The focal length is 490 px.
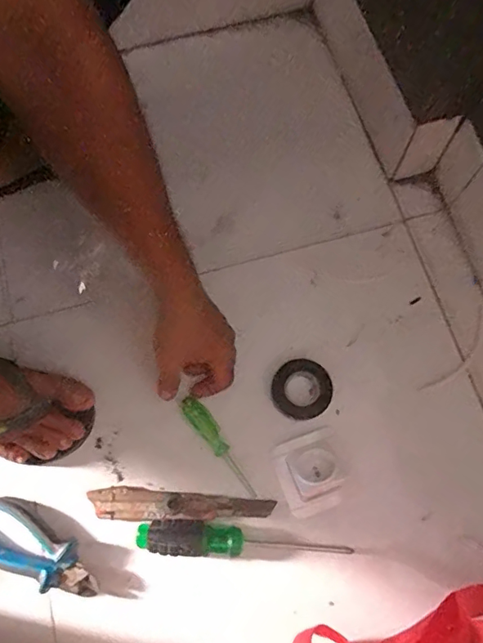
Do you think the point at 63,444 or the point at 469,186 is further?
the point at 469,186

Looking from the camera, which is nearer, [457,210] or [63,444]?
[63,444]

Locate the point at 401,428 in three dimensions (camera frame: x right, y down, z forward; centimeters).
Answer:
(17.6, 11.8, 53.8)

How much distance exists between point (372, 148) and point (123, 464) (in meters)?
0.497

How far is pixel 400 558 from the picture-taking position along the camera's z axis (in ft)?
1.596

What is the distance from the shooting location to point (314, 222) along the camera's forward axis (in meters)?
0.612

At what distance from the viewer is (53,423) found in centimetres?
50.6

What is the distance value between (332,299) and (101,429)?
0.303 meters

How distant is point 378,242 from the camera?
0.601 metres

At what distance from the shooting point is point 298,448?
1.725 ft

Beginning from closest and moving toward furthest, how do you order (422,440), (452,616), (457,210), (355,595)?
1. (452,616)
2. (355,595)
3. (422,440)
4. (457,210)

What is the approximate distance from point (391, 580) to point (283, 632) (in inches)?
4.61

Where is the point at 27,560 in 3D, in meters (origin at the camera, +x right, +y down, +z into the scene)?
(-0.212, 0.237, 0.478)

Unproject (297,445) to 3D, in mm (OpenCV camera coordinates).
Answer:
(61, 134, 527)

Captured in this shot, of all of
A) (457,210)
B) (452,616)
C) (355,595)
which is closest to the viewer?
(452,616)

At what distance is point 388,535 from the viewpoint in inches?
19.50

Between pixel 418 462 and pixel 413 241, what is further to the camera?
pixel 413 241

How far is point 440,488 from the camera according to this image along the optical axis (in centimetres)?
51.7

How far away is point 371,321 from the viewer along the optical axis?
22.52 inches

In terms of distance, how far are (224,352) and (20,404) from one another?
0.218 m

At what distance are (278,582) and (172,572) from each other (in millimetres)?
107

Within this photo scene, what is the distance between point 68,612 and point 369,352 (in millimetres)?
415

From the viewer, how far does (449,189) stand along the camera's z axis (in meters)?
0.588
